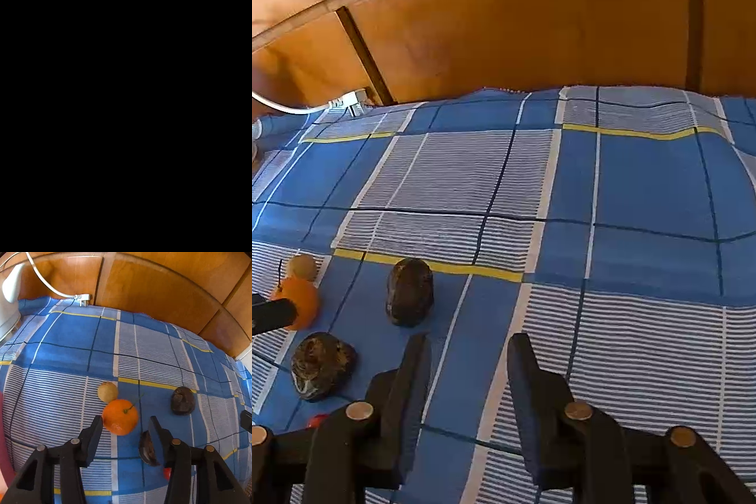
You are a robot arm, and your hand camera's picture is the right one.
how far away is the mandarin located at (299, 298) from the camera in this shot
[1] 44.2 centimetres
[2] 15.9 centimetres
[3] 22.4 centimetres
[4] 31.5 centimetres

3

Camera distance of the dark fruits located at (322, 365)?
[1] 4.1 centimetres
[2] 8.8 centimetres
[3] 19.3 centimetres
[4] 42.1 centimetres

3

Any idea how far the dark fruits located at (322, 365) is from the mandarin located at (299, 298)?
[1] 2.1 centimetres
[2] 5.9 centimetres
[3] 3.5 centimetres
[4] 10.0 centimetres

2

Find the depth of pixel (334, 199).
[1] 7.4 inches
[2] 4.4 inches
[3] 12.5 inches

3

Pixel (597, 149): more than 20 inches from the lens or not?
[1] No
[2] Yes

1

